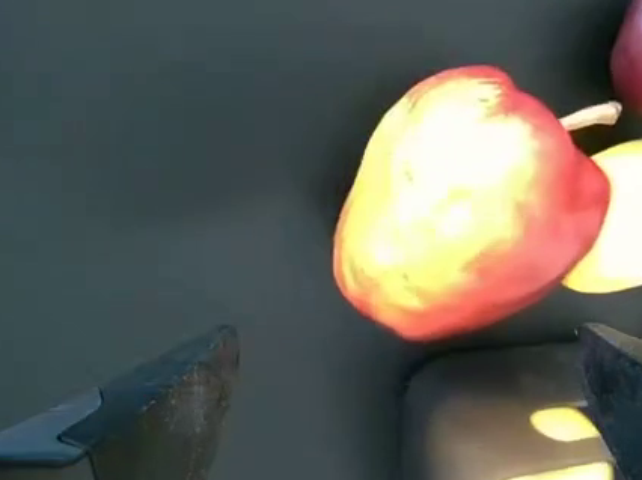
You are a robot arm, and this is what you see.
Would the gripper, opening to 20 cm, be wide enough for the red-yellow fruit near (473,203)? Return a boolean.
true
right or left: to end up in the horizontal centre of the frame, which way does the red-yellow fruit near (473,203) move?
left
